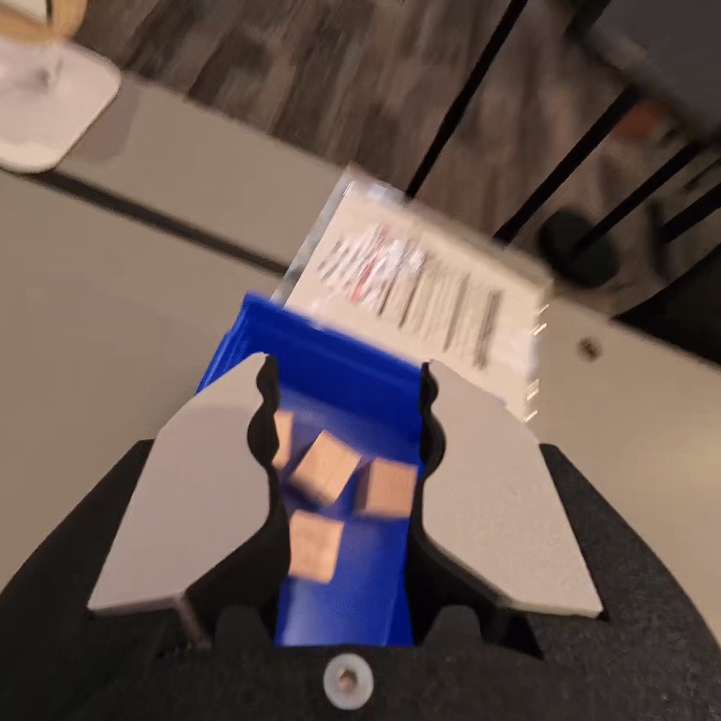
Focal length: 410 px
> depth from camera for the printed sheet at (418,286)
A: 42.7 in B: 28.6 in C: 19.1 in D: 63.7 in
C
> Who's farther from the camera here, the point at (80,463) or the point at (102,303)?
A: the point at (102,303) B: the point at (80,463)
A
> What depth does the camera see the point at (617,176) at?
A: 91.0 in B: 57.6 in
A
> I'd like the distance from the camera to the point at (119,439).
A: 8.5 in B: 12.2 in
B
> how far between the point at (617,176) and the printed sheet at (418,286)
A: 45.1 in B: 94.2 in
B
